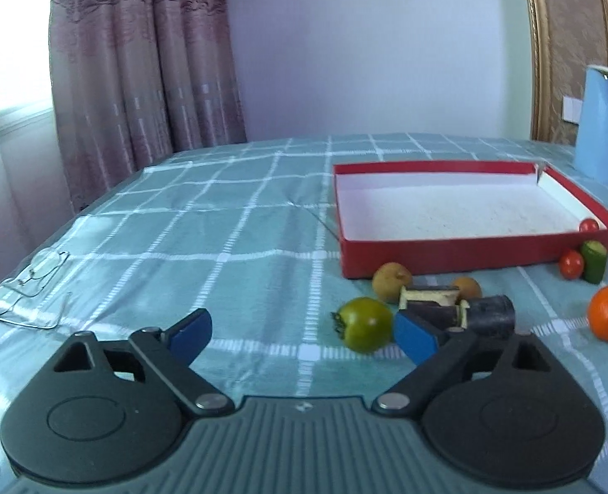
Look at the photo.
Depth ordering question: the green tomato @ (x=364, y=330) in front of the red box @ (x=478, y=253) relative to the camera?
yes
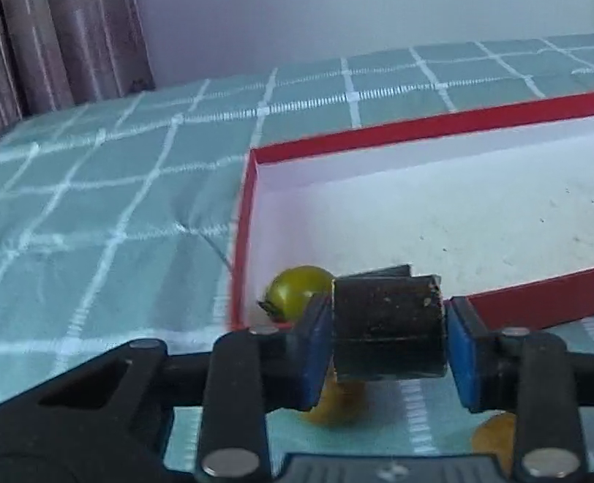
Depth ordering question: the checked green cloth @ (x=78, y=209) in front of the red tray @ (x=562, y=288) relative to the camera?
no
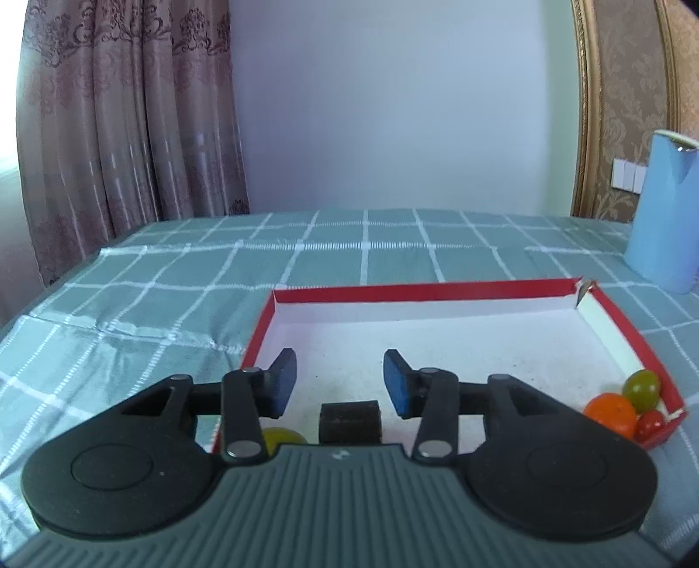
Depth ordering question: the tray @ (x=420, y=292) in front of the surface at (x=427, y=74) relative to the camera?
yes
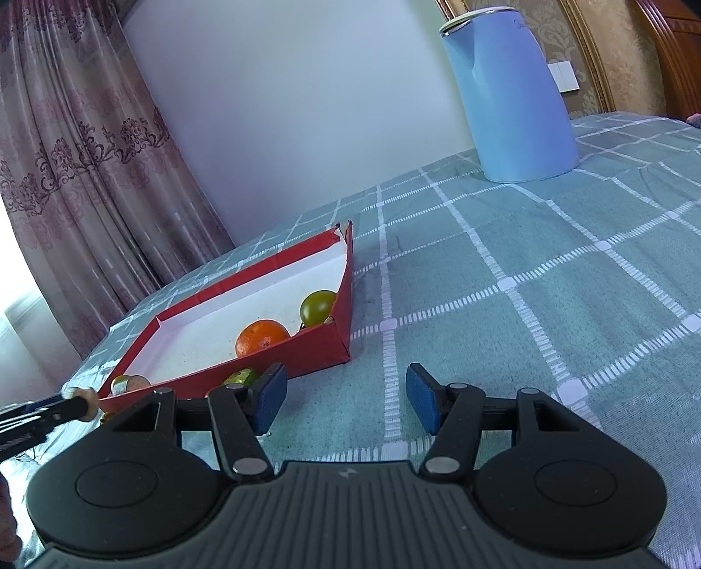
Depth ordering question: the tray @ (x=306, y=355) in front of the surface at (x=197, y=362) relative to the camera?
yes
